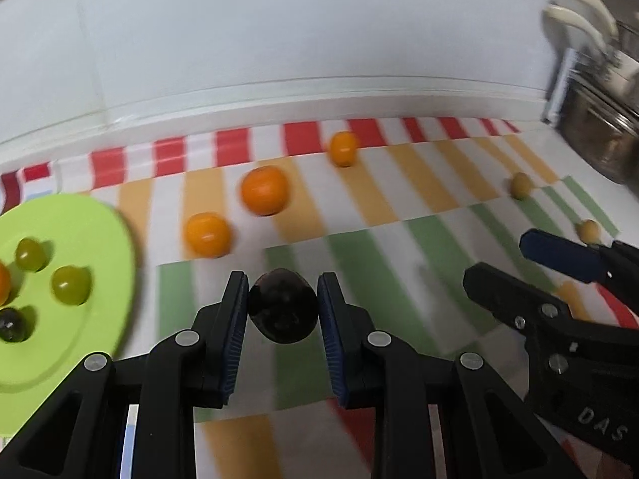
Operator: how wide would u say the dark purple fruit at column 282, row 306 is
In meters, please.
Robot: 0.026 m
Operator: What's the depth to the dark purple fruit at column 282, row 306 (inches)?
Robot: 4.3 in
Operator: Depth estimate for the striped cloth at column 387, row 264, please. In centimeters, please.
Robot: 21.3 cm
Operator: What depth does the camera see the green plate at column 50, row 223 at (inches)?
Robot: 8.8 in
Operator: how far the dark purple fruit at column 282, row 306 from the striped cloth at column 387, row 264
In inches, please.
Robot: 5.1 in
